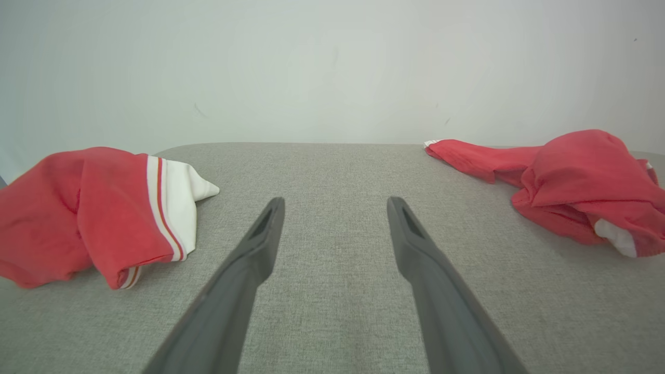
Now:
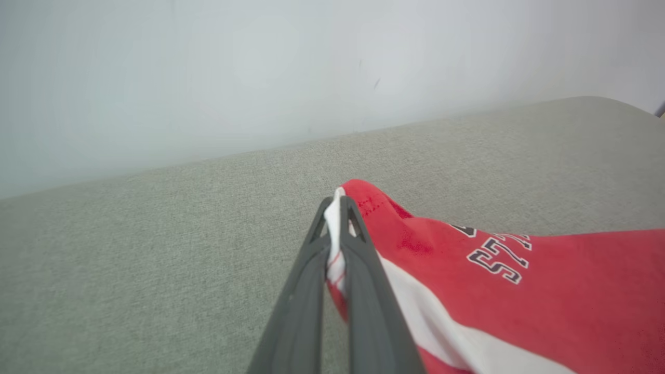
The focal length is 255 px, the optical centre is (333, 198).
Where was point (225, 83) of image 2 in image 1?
[346, 109]
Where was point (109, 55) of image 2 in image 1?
[291, 88]
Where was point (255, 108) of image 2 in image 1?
[361, 126]
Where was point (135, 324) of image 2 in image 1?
[308, 180]
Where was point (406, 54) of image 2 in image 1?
[472, 98]
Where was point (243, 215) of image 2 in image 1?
[354, 159]
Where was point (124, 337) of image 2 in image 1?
[304, 182]
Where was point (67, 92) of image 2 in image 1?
[264, 105]
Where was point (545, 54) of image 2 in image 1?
[605, 104]
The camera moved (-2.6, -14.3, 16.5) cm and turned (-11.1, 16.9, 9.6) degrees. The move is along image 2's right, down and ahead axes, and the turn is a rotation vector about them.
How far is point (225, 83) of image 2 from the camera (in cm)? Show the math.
Match in image 1: (346, 109)
Lens distortion: small
Without the rotation = (346, 109) rotated by (11.1, -16.9, -9.6) degrees = (245, 49)
Disparity in y = 49 - 83 = -34 px
Pixels from centre = 49 - 198 = -149 px
Depth = (focal length * move down - pixels from centre * move ahead) / disparity = (255 * (-14.3) - (-149) * 16.5) / (-34) = (-3646.5 - (-2458.5)) / (-34) = -1188 / (-34) = 34.9 cm
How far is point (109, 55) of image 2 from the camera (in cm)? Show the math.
Match in image 1: (291, 88)
Lens distortion: too large to triangulate
Estimated depth ~ 29.2 cm
